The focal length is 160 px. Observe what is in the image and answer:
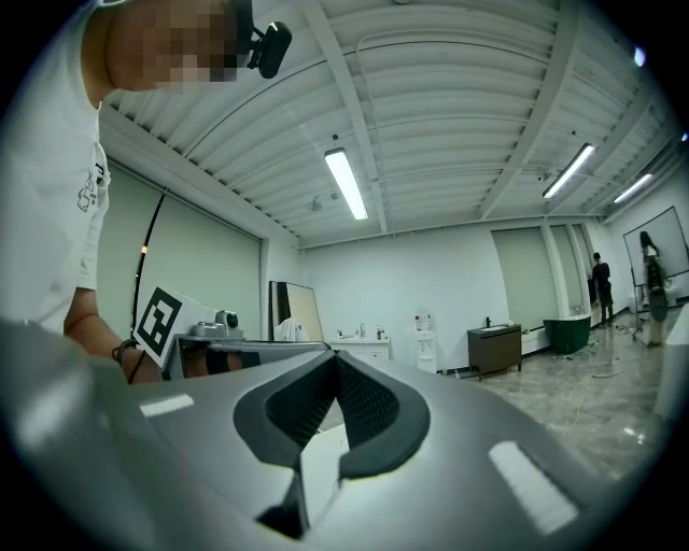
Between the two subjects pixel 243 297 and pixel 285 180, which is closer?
pixel 285 180

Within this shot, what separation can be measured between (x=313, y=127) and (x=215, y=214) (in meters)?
1.84

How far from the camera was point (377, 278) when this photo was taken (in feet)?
10.65

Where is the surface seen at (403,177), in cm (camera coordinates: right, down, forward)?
(85.9, -134.1, 198.5)

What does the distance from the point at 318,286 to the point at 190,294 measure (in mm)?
2454

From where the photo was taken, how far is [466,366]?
2.31 m

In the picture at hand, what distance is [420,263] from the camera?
3041mm

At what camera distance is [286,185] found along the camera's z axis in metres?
2.11

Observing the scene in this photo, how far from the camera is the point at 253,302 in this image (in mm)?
2615

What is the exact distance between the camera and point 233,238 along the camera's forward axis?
2.32 metres

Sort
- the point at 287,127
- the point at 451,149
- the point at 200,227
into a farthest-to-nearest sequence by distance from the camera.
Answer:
1. the point at 200,227
2. the point at 451,149
3. the point at 287,127

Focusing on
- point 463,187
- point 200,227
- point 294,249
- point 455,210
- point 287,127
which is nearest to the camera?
point 287,127

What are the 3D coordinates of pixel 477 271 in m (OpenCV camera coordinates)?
(2.658, -0.036, 2.634)

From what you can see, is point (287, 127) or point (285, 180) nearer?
point (287, 127)

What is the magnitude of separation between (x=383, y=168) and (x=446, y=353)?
3.20 m

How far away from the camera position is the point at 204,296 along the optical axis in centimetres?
181.1

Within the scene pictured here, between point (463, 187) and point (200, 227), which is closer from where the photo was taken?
point (200, 227)

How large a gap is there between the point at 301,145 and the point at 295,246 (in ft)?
7.80

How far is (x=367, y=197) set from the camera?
2.43 m

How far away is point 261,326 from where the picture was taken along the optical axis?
104.86 inches

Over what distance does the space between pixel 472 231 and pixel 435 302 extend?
172.8 cm

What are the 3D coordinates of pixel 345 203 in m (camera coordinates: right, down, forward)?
(0.065, -1.170, 2.604)

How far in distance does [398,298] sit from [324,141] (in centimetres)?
277.5
